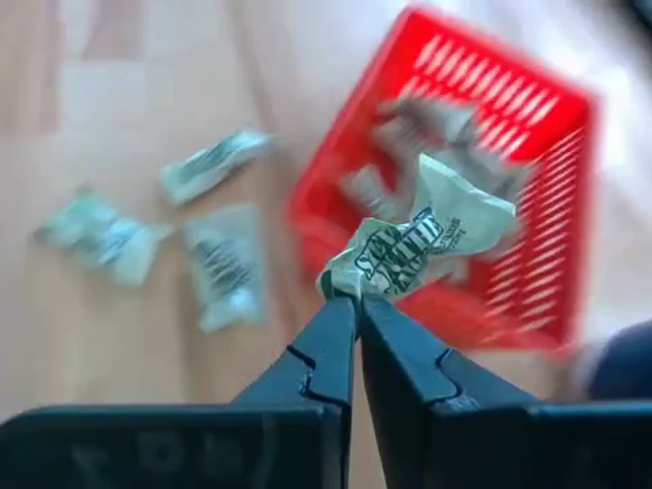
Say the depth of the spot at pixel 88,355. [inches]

The spot at pixel 88,355 sits about 6.6 inches away.

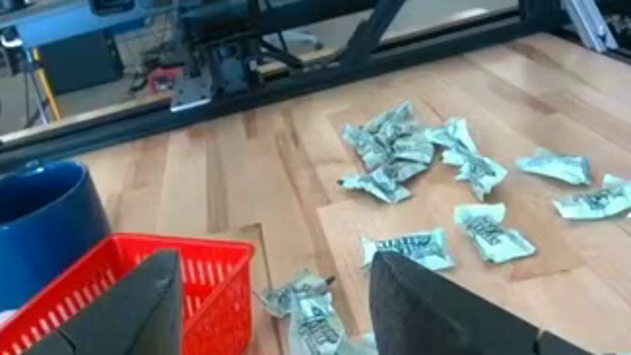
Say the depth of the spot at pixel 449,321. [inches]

The spot at pixel 449,321 sits about 3.2 inches away.

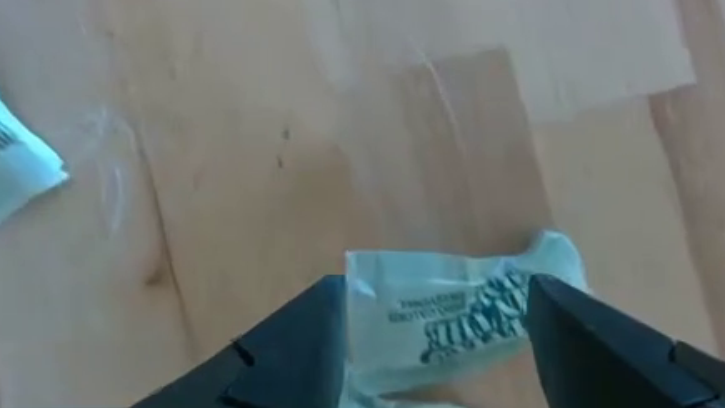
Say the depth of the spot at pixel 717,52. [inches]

The spot at pixel 717,52 sits about 4.9 inches away.

